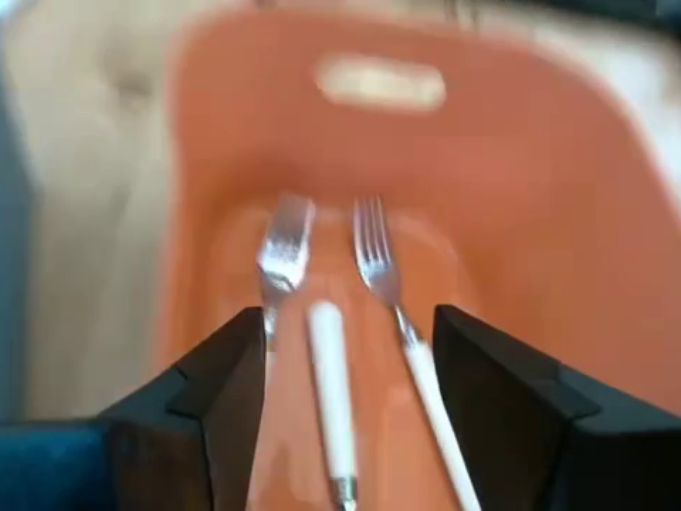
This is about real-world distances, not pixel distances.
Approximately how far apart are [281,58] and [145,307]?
0.448 ft

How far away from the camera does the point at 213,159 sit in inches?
8.62

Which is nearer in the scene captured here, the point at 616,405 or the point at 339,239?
the point at 616,405

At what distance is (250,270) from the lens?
0.249 meters

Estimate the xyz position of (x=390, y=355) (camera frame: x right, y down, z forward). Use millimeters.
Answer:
(26, 53, 247)

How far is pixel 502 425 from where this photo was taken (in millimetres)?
77

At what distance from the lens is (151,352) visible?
21.7 centimetres

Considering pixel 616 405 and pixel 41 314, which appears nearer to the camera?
pixel 616 405

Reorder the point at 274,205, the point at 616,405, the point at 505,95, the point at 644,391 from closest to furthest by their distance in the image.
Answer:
1. the point at 616,405
2. the point at 644,391
3. the point at 505,95
4. the point at 274,205

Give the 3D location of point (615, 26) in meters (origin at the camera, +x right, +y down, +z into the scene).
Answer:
(0.275, -0.230, 0.484)

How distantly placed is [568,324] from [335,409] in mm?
116

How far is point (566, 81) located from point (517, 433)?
0.190 metres

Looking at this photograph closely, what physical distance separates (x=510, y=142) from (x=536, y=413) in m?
0.195

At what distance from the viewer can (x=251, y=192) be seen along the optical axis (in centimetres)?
25.7

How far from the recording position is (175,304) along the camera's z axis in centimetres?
16.4

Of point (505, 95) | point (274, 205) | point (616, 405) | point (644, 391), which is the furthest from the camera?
point (274, 205)

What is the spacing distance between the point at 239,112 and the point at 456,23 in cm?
29.1

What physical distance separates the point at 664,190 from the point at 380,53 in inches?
4.91

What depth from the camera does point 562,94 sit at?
0.709 feet

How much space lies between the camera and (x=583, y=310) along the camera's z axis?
8.51 inches

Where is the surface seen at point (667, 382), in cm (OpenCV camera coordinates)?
(12.1, 4.7, 18.1)

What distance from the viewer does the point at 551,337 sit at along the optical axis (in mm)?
232

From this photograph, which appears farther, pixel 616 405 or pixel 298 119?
pixel 298 119
